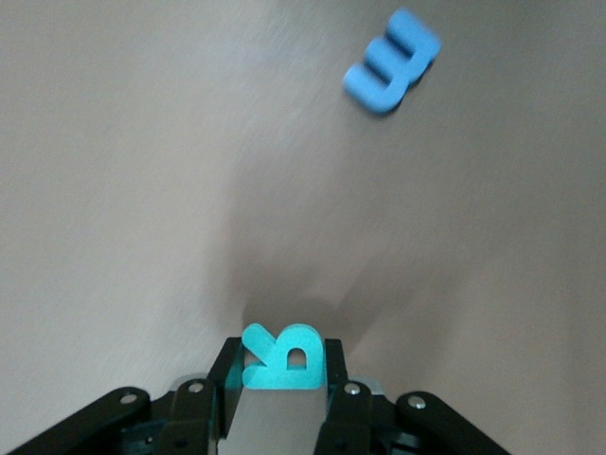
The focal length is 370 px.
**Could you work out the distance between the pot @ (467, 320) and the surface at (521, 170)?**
no pot visible

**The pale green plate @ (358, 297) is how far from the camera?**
no pale green plate in view

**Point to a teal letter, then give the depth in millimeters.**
(281, 354), 150 mm

